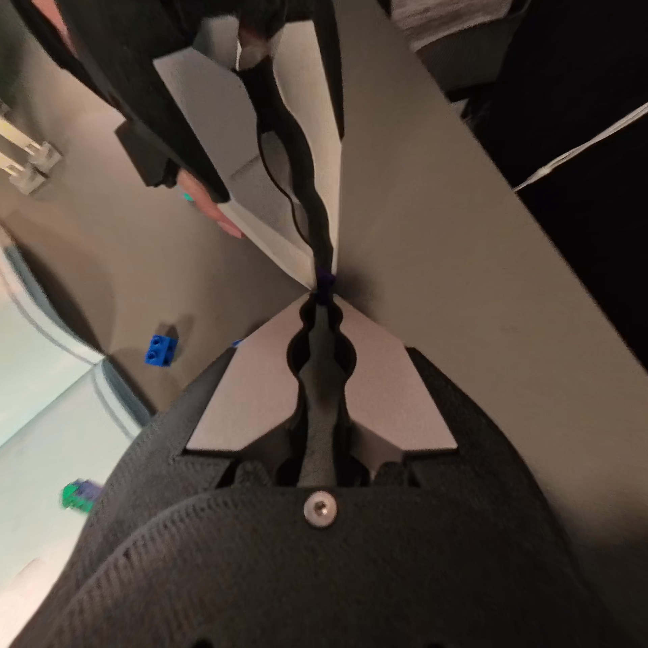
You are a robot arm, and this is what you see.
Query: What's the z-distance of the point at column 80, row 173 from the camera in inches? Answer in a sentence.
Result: The point at column 80, row 173 appears at a camera distance of 7 inches.
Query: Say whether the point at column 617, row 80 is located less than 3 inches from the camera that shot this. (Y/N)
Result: N
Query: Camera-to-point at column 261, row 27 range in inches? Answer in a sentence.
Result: The camera sees the point at column 261, row 27 at a depth of 4 inches.
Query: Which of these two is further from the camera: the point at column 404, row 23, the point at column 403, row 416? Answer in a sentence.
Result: Of the two, the point at column 404, row 23 and the point at column 403, row 416, the farther is the point at column 404, row 23.
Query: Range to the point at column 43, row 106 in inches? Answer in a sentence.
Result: Along the camera's viewing axis, the point at column 43, row 106 is 8 inches out.
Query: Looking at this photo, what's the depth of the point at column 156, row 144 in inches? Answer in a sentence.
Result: Measured from the camera, the point at column 156, row 144 is 3 inches away.
